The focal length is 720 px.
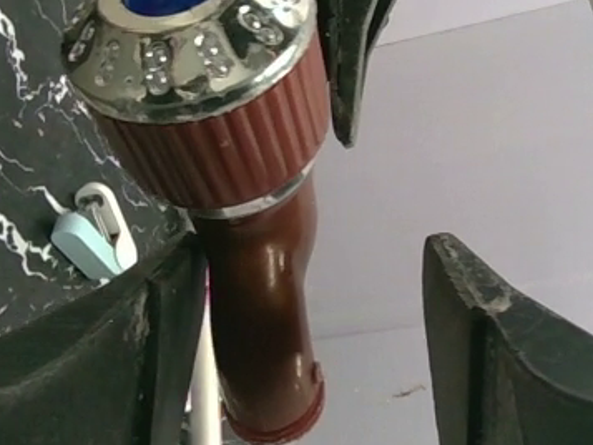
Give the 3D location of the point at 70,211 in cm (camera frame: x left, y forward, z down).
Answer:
(14.7, 48.5, -0.8)

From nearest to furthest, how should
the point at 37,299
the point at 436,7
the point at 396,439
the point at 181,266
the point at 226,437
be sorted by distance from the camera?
the point at 181,266, the point at 37,299, the point at 226,437, the point at 396,439, the point at 436,7

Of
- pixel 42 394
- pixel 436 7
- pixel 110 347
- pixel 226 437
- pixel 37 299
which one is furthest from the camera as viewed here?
pixel 436 7

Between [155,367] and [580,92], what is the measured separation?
86.8cm

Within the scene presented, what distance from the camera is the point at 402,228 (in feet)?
2.891

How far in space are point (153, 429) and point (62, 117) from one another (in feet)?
1.474

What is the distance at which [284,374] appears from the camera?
5.34 inches

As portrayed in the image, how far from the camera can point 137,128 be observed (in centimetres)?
10.3

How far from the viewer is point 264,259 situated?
12.6cm

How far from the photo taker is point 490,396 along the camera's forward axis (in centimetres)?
7.6

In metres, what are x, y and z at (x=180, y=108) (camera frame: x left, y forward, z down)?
(0.016, 0.099, -0.016)

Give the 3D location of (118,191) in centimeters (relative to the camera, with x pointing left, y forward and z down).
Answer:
(13.7, 57.3, -2.5)

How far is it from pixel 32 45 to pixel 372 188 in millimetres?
506

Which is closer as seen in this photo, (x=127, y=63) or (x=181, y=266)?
(x=127, y=63)

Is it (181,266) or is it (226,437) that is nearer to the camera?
(181,266)

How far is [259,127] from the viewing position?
0.103m

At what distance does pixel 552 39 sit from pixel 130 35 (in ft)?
2.973

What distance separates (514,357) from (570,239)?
2.580 feet

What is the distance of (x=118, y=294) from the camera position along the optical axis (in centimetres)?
10.8

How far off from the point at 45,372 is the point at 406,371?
30.33 inches

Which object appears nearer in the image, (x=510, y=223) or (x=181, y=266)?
(x=181, y=266)

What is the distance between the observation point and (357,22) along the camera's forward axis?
0.547 feet

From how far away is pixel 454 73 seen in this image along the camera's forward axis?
3.067 ft
